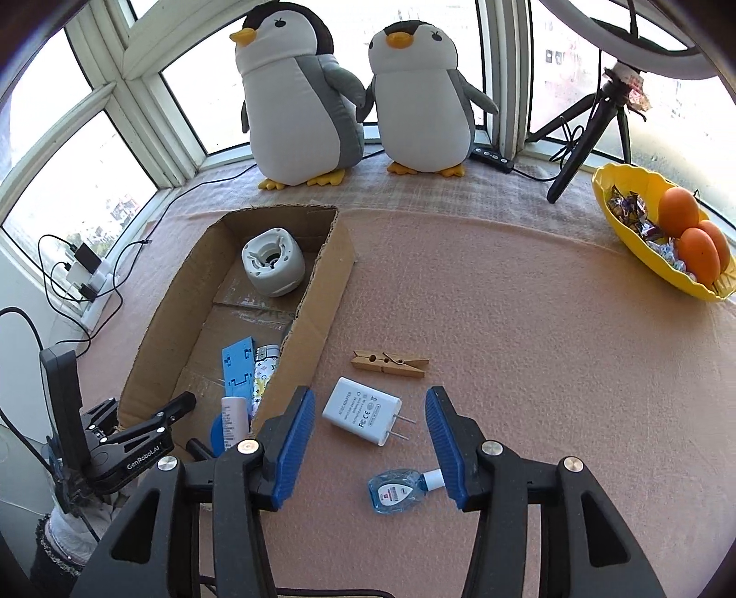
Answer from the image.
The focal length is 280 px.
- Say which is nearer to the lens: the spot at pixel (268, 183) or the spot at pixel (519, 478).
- The spot at pixel (519, 478)
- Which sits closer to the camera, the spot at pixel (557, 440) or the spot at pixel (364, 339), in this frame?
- The spot at pixel (557, 440)
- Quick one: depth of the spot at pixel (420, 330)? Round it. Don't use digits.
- Twenty-three centimetres
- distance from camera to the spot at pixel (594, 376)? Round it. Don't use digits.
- Eighteen centimetres
